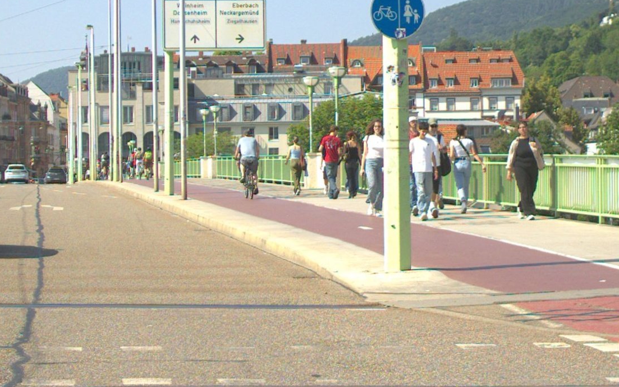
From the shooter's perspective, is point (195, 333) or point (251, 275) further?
point (251, 275)

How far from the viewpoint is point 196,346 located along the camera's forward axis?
13996 mm

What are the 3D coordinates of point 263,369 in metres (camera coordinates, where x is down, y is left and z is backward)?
(1.15, 0.30, -12.69)

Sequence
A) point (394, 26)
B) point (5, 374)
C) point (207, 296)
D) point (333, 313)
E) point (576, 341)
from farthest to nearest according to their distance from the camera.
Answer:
1. point (394, 26)
2. point (207, 296)
3. point (333, 313)
4. point (576, 341)
5. point (5, 374)

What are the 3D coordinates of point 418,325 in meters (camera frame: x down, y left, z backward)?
(1.07, -0.90, -15.76)

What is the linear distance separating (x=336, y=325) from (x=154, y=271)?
247 inches

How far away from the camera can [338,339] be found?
1462 centimetres

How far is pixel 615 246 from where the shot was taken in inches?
902

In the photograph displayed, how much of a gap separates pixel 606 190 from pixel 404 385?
61.1ft

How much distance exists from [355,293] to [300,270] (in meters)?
3.22

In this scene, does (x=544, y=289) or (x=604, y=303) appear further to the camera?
(x=544, y=289)

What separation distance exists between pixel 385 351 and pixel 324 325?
1703 millimetres

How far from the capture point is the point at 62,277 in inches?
808

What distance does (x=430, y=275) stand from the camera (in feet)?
66.2

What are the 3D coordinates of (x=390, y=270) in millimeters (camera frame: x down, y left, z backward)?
(807, -867, -20487)

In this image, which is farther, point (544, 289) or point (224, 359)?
point (544, 289)

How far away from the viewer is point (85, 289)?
19075 millimetres

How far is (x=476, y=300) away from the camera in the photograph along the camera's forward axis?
1802 cm

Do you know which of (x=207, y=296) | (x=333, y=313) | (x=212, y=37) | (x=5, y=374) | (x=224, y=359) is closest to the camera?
(x=5, y=374)

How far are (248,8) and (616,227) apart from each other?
31.2 metres

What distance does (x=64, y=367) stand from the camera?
12.7 m

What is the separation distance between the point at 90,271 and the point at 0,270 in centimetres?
99

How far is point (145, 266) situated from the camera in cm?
2255
